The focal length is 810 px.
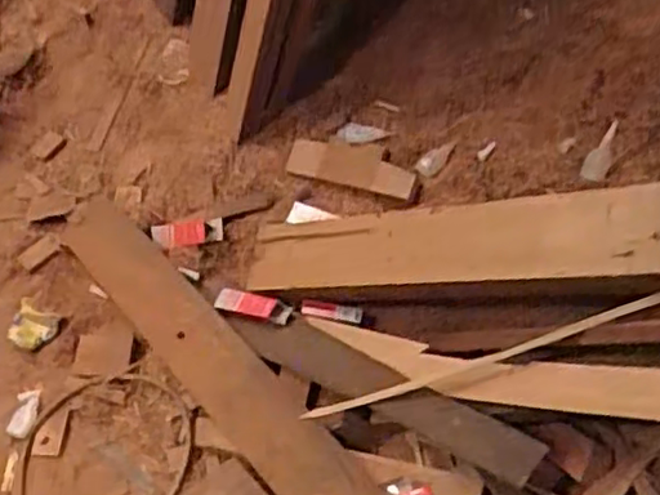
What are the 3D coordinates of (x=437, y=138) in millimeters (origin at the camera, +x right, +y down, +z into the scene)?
(186, -188, 1412)

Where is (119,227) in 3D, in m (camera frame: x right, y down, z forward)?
(-0.386, -0.036, 1.478)

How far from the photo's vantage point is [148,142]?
1.59 metres

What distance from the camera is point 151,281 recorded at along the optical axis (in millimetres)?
1386

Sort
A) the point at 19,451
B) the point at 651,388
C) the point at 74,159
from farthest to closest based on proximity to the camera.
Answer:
the point at 74,159 → the point at 19,451 → the point at 651,388

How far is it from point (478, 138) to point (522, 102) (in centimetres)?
9.4

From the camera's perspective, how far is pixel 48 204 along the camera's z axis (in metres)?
1.48

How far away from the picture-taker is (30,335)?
1363mm

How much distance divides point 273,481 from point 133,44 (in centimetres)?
101.8

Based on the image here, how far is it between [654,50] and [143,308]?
35.77 inches

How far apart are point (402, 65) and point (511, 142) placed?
248 mm

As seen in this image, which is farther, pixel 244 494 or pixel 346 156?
pixel 346 156

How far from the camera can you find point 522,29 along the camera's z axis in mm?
1357

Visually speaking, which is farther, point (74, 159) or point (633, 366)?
point (74, 159)

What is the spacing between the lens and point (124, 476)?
1.22 metres

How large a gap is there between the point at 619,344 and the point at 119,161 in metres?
1.04

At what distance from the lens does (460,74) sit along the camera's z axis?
1.39m

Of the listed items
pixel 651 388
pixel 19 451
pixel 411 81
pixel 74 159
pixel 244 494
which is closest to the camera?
pixel 651 388

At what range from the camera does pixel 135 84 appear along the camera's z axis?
1.82 m

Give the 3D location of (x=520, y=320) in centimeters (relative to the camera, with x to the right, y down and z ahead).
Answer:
(26.6, 10.2, 113.9)

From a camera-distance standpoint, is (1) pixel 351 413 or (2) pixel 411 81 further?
(2) pixel 411 81

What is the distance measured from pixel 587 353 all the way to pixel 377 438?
31.7 cm

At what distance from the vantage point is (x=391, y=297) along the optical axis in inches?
48.14
